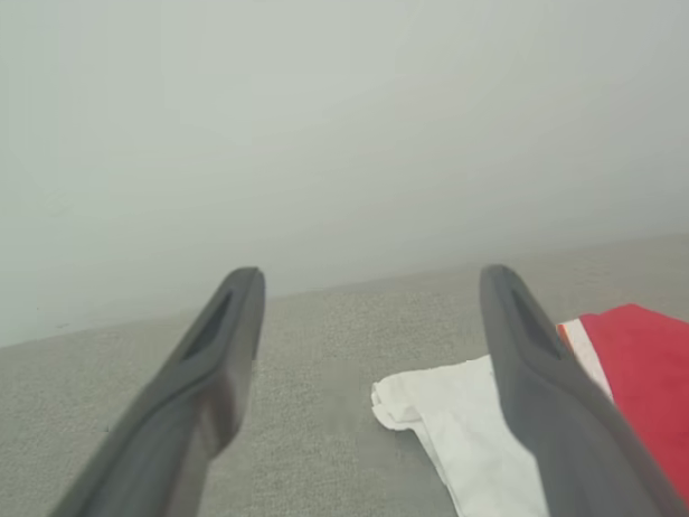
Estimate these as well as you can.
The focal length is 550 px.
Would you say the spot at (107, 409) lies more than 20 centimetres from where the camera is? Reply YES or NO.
YES
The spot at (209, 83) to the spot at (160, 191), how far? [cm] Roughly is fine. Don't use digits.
thirteen centimetres
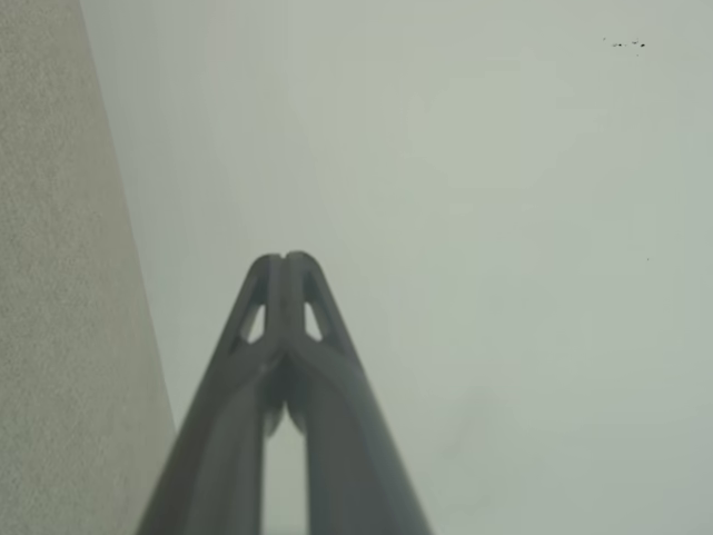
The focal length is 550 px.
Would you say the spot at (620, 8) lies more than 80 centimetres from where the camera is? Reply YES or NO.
NO
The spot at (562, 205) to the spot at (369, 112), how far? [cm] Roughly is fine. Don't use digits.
twenty-seven centimetres
